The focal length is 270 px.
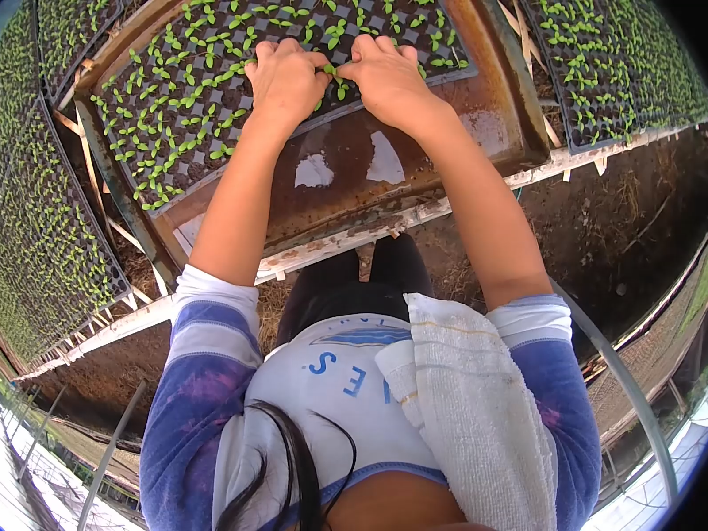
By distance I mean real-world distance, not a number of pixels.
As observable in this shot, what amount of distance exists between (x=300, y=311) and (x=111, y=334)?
66.1 cm

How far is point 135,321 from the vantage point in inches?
21.34

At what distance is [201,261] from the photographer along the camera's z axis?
0.821ft

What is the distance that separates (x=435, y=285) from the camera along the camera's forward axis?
1.494 metres

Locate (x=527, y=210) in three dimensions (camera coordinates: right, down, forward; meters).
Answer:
(1.044, -0.320, 1.361)

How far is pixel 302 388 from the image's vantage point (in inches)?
7.36

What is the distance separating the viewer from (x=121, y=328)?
563 millimetres

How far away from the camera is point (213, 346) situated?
0.693ft

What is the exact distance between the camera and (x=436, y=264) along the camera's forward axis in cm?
139.0

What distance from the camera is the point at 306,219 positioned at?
43.2 cm

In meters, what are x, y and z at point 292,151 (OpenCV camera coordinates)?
(-0.090, -0.172, 0.377)

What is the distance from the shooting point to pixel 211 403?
171mm

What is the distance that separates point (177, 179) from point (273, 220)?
180 millimetres

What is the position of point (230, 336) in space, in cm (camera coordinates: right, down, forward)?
(-11.5, 6.8, 23.3)

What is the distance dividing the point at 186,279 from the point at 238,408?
14.8 cm
